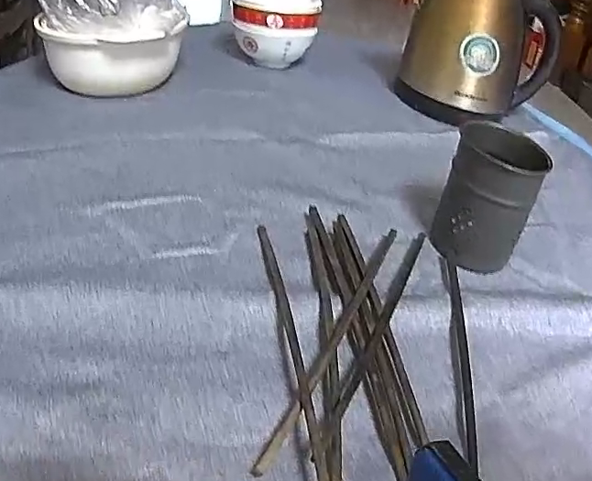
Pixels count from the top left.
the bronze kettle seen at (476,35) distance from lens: 25 inches.
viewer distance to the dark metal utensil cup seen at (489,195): 16 inches.
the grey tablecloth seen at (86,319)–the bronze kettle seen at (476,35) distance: 21 inches.
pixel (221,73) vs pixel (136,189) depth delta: 9 inches.
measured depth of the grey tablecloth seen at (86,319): 13 inches.
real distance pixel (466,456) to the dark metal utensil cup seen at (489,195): 8 inches.
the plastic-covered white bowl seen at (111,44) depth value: 22 inches.
